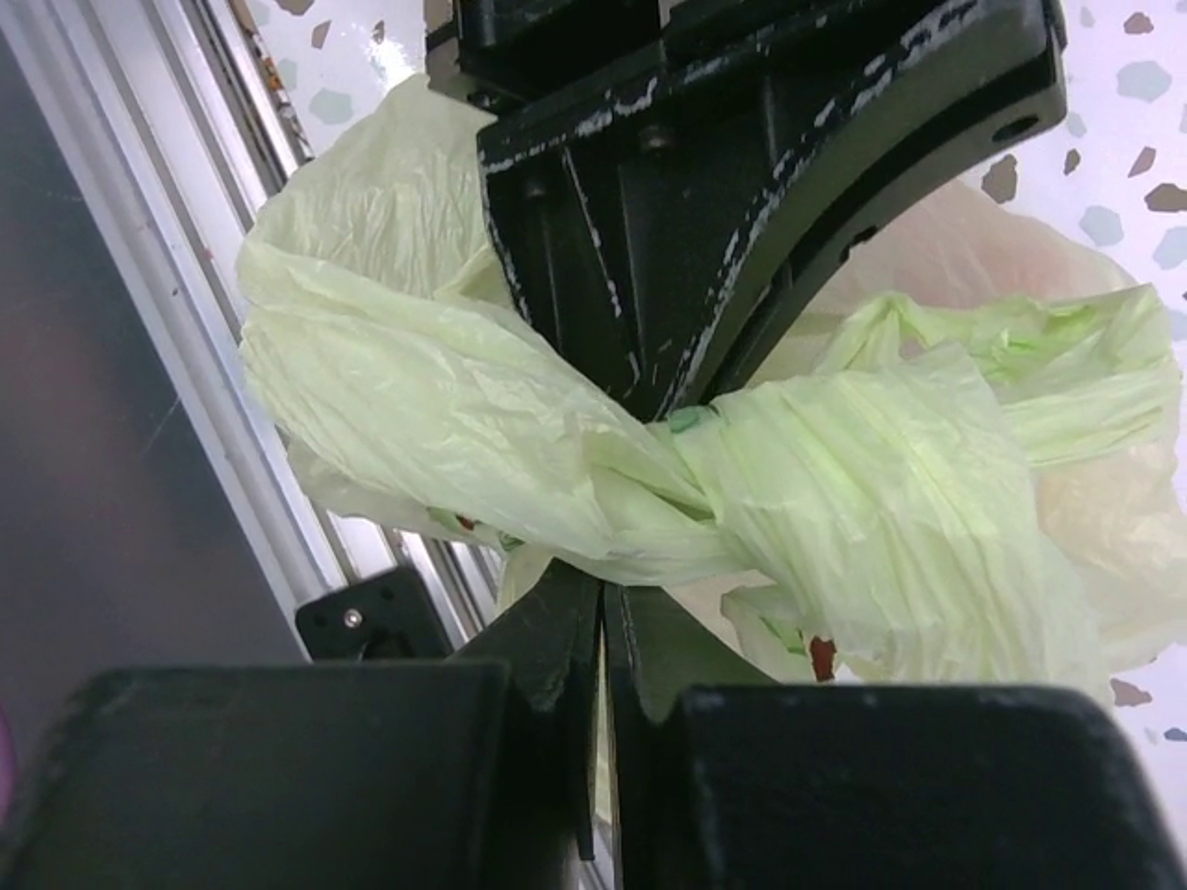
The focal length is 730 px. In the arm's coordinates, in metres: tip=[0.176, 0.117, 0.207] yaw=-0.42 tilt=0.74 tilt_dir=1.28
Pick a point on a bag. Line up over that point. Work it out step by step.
Bag: pixel (863, 481)
Going straight down, the gripper lands at: (652, 436)
Gap right in the picture: about 0.045 m
Gap up in the picture: about 0.019 m (as if seen from straight overhead; perspective puts the point's pixel below the landing spot)
Picture right, in the arm's axes = (cos(yaw), sin(yaw)) = (cos(-0.42), sin(-0.42)) = (0.913, -0.408)
Picture up, in the arm's axes = (-sin(yaw), cos(yaw)) = (0.408, 0.913)
Move = gap right * picture right + gap up * picture up = 0.045 * (0.913, -0.408) + 0.019 * (0.408, 0.913) = (0.049, -0.001) m
Target = tip + move = (0.176, 0.117) + (0.049, -0.001) = (0.225, 0.116) m
Length of the move = sqrt(0.049^2 + (-0.001)^2) = 0.049 m
Lined up to begin with (within 0.02 m)? 0.049 >= 0.02, so no
